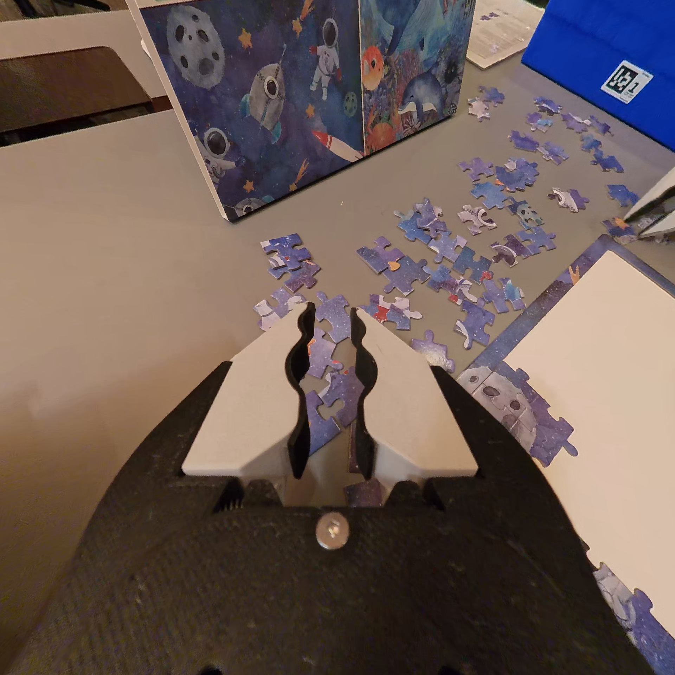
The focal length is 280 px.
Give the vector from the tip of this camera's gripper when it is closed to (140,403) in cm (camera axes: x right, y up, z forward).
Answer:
(-11.4, -5.3, 1.1)

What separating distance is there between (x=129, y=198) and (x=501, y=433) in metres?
0.283

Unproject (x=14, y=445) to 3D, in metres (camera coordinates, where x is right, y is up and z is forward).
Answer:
(-0.168, -0.056, 0.147)

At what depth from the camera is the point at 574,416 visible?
0.657 feet

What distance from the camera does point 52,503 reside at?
140mm

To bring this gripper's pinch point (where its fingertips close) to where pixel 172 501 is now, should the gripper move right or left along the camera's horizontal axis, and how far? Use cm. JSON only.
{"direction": "left", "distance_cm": 3.4}

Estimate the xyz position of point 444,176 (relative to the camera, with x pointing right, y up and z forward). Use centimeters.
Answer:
(10.8, 16.3, 28.5)

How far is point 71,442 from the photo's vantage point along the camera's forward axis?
0.152 m

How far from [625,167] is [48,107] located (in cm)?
60.6

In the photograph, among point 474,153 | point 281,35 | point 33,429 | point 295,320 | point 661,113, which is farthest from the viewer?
point 661,113

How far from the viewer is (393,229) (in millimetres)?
248

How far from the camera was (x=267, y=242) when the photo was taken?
22.0 cm

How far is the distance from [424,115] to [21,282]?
1.224 feet

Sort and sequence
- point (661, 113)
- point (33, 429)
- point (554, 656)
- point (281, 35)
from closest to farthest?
1. point (554, 656)
2. point (33, 429)
3. point (281, 35)
4. point (661, 113)

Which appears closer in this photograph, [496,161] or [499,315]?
[499,315]

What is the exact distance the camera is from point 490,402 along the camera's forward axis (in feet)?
0.641

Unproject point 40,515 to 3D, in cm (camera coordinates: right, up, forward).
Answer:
(-14.5, -8.7, 13.8)

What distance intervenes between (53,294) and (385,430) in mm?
228

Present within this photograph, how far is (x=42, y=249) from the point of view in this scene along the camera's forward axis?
192mm

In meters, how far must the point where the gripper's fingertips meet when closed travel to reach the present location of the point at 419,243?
0.136

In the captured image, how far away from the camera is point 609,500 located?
7.09 inches

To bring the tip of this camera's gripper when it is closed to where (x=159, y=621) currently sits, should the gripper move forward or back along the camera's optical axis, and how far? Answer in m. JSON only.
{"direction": "back", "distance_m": 0.112}

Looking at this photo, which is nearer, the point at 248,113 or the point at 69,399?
the point at 69,399

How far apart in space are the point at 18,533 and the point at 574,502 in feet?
0.991

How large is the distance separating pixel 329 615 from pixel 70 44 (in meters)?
0.490

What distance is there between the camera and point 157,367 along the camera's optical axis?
0.173 m

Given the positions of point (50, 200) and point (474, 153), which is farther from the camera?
point (474, 153)
